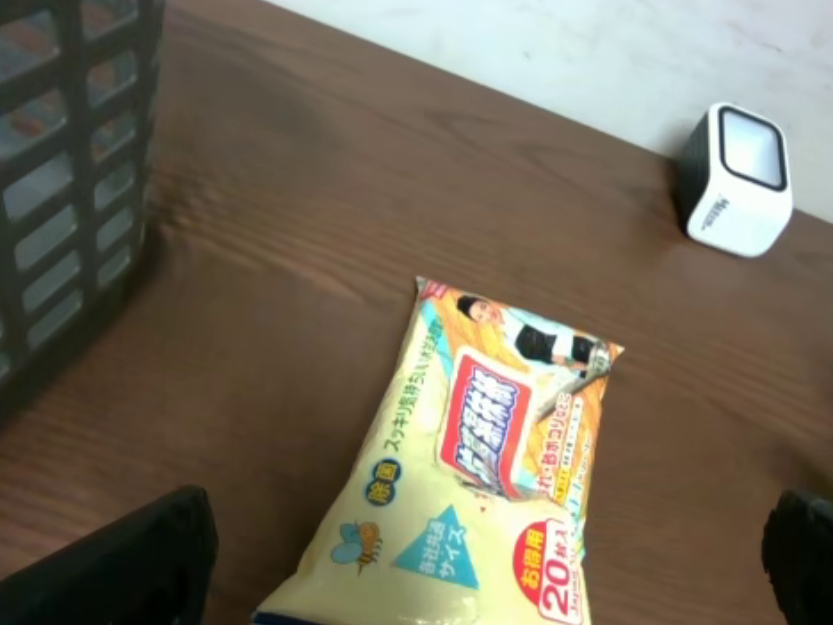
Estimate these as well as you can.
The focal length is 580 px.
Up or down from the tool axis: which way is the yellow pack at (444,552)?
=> Down
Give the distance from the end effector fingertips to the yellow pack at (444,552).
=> Approx. 0.130 meters
